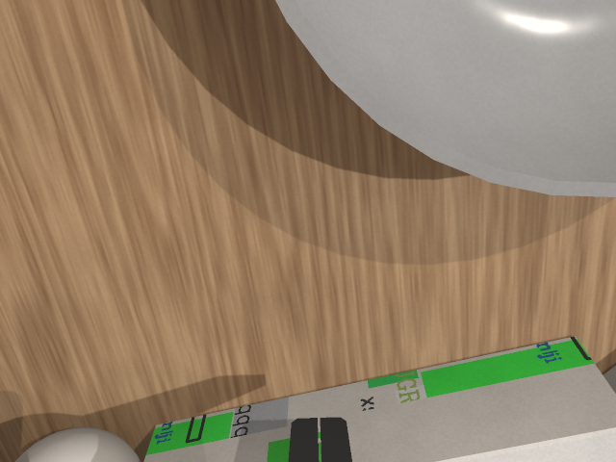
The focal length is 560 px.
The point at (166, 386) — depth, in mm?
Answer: That's 176 millimetres.
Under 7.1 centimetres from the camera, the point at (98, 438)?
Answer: No.
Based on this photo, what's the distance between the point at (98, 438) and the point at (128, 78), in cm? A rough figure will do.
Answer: They're about 11 centimetres apart.
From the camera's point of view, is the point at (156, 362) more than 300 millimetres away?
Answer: No.
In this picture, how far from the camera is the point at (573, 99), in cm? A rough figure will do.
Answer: Maybe 12 centimetres.
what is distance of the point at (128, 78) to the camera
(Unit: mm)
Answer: It's roughly 134 millimetres from the lens.
